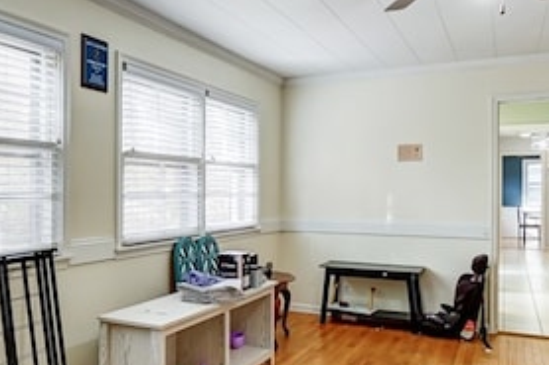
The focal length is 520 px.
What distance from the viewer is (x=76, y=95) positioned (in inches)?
115

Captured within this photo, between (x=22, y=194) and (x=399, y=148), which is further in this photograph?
(x=399, y=148)

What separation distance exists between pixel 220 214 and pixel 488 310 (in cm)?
259

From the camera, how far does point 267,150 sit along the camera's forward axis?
5.46 m

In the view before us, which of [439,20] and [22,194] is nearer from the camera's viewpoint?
[22,194]

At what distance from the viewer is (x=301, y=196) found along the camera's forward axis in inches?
227

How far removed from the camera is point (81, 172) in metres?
2.97

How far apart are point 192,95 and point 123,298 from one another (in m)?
1.70

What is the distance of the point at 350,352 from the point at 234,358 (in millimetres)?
1152

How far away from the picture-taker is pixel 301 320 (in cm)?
535

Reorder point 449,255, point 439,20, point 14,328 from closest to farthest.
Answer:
point 14,328, point 439,20, point 449,255

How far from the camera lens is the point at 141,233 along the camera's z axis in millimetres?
3493

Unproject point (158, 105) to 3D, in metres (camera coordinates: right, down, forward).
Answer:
(-0.86, -0.55, 3.71)

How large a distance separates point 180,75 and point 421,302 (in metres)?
3.17

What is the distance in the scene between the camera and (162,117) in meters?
3.74

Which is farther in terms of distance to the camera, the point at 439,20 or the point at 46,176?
the point at 439,20

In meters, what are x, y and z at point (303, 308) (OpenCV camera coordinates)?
(0.26, 1.36, 5.71)

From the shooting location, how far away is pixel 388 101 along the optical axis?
17.9 feet

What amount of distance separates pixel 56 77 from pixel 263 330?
2.32 meters

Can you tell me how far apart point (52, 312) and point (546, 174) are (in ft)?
39.3

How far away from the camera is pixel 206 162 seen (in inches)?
170

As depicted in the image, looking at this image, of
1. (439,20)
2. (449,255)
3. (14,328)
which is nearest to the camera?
(14,328)

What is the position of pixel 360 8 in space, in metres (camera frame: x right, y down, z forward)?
(0.54, -1.15, 3.59)
